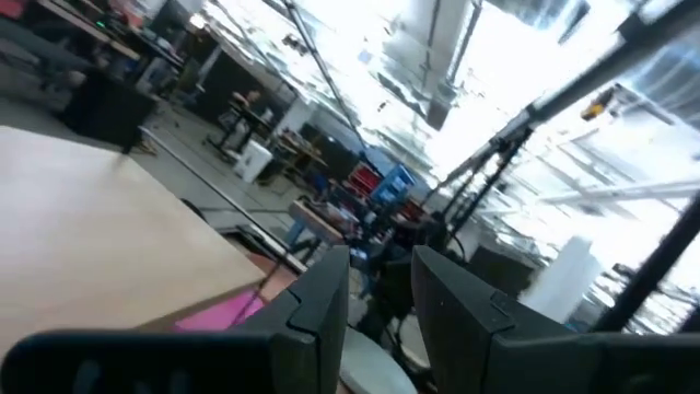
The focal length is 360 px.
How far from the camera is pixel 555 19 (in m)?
2.430

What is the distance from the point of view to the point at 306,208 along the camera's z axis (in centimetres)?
198.9

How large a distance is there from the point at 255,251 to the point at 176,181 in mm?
3476

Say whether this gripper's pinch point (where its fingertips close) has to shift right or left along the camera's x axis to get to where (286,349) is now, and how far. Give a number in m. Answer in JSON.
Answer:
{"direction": "left", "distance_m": 0.017}

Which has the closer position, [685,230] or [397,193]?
[685,230]

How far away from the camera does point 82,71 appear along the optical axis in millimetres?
3310

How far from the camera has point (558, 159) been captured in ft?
14.427

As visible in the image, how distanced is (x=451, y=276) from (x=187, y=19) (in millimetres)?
5304

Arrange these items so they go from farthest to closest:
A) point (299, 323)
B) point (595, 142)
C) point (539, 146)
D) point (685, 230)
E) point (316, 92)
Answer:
point (316, 92) > point (539, 146) > point (595, 142) > point (685, 230) > point (299, 323)

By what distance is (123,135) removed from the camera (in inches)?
142.52

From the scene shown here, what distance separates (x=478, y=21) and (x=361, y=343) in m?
3.470

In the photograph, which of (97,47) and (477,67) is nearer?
(97,47)

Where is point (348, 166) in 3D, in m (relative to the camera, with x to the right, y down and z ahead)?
(-0.060, -0.516, 5.499)

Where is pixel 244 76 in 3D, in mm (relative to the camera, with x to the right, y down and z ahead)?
(-1688, -1944, 5530)

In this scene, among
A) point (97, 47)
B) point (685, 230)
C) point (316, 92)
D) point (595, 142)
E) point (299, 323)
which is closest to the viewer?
point (299, 323)

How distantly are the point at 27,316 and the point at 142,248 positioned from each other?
0.311 ft

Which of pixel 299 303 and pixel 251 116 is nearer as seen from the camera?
pixel 299 303

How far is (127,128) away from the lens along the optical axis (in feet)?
11.875

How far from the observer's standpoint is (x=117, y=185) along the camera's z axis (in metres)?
0.280

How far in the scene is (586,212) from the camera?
15.534ft

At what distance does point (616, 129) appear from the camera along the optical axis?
337.1 cm

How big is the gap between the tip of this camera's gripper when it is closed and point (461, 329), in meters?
0.041

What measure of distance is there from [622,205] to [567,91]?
109.85 inches

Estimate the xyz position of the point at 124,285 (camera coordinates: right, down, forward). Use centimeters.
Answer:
(-12.1, 4.5, 18.6)

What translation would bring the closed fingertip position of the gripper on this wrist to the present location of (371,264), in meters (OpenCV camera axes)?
(0.023, 0.090, 0.498)

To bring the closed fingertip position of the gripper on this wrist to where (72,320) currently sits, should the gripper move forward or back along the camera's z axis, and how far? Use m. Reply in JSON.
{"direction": "forward", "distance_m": 0.037}

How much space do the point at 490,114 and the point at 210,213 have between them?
3.513 m
